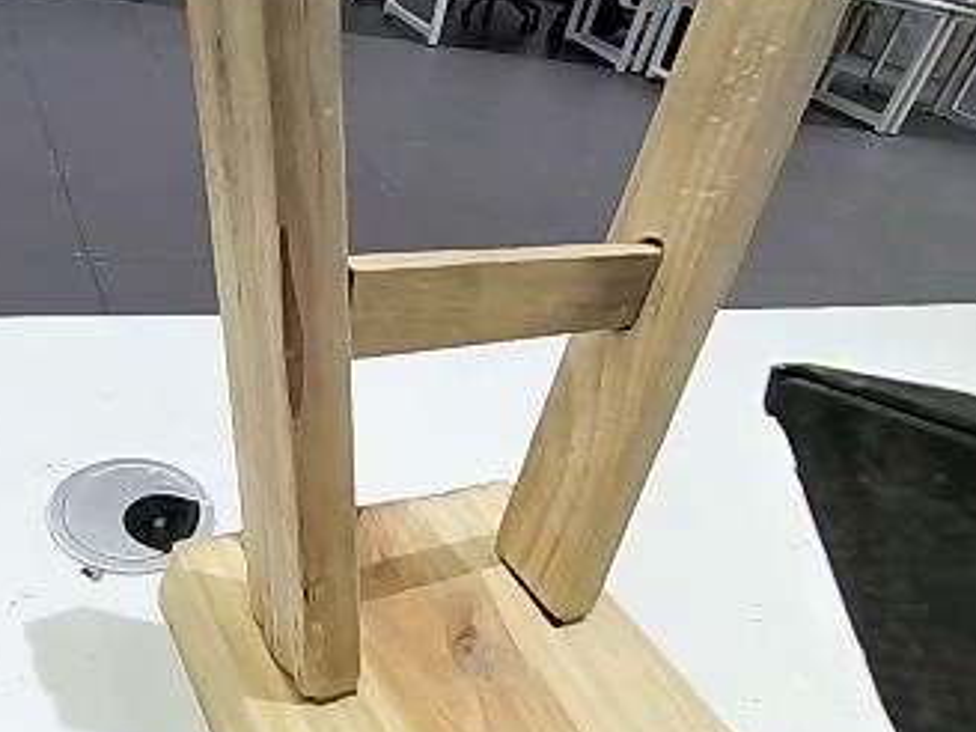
### Find the distance between the small round metal disc at <111, 504> and the camera.
About 32.7 centimeters

### Can the hand, opened 10 centimeters, get around the small round metal disc at <111, 504>? Return a boolean.
True

